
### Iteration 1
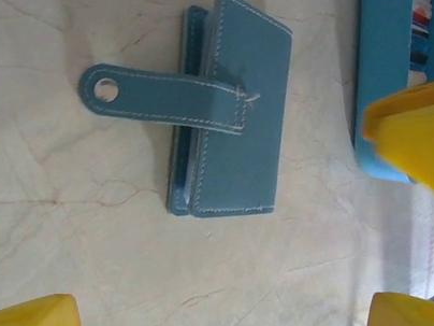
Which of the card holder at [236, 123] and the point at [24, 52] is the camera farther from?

the card holder at [236, 123]

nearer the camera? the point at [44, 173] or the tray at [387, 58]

the point at [44, 173]

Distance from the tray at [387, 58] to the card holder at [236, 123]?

16.8 cm

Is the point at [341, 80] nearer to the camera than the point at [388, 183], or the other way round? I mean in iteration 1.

the point at [341, 80]


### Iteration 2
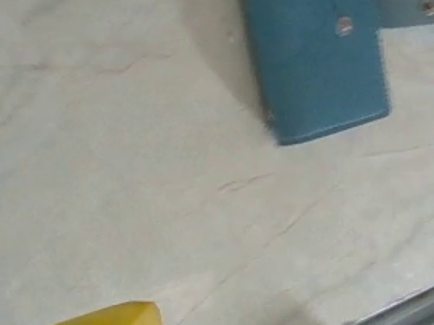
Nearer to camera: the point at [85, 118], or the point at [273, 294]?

the point at [85, 118]

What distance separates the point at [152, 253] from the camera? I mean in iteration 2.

27.1 cm

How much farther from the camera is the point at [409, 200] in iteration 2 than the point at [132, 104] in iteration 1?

19.5 cm

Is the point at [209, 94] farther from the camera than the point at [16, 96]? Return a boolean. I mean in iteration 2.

true

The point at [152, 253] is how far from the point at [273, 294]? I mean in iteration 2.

7.4 cm

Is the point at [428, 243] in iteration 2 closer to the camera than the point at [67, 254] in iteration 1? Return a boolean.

false

